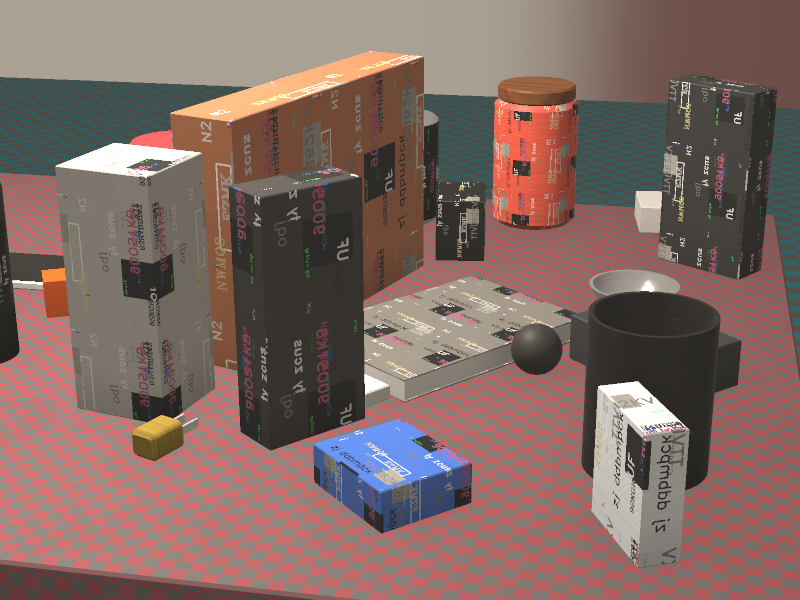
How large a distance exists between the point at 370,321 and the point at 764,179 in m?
0.40

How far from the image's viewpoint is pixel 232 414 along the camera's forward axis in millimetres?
1008

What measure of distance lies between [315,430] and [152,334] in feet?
0.43

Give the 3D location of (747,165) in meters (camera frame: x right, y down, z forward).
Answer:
(0.311, -0.120, 1.238)

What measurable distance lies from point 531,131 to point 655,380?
0.56 m

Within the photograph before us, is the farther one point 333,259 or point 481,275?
point 481,275

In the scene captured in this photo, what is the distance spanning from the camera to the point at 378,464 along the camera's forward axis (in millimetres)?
870

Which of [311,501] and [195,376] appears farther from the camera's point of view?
[195,376]

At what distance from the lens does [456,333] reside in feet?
3.63

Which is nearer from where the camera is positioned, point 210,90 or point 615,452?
point 615,452

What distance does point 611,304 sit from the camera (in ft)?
3.04

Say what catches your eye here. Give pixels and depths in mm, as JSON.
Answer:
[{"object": "box", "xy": [716, 174], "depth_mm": 1264}]

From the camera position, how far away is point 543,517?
0.86 meters

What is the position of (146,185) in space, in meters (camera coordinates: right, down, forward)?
(-0.170, -0.077, 0.928)

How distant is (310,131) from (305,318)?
0.22m

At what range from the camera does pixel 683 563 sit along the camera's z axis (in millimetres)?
813

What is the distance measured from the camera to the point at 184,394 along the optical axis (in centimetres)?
101.0

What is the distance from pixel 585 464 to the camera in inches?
36.26
